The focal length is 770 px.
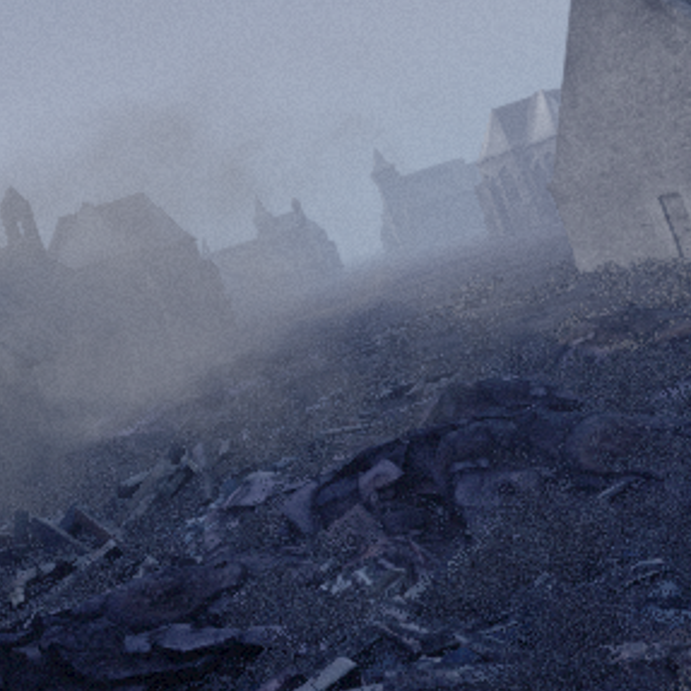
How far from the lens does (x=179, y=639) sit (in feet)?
22.0

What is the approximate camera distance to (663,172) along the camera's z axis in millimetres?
22008

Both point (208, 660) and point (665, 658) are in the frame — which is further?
point (208, 660)

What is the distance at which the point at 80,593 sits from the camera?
29.5 ft

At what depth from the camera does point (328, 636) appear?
679 cm

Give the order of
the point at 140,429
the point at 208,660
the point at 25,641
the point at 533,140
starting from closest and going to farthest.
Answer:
1. the point at 208,660
2. the point at 25,641
3. the point at 140,429
4. the point at 533,140

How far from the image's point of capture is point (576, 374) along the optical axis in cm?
1267

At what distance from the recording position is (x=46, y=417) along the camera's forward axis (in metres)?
21.5

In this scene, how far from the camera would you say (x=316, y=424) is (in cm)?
1460

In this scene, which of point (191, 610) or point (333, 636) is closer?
point (333, 636)

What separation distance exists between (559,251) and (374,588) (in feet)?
117

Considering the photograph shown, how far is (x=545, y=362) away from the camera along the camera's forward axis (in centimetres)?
1423

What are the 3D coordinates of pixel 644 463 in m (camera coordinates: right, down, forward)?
(2.85, 1.04, 8.67)

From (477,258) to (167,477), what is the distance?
46.3 metres

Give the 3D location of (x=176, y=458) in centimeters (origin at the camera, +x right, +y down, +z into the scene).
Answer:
(-298, 186, 1357)

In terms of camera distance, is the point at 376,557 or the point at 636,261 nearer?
the point at 376,557

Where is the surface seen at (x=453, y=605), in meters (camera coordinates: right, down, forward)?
(0.74, 1.88, 6.57)

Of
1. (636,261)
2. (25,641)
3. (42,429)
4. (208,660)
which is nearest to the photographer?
(208,660)

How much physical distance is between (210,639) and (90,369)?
22.5 m

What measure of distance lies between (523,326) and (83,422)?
45.7 feet

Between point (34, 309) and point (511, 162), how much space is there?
56.0 meters

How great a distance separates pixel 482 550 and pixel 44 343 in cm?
1948

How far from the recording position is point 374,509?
9133 millimetres
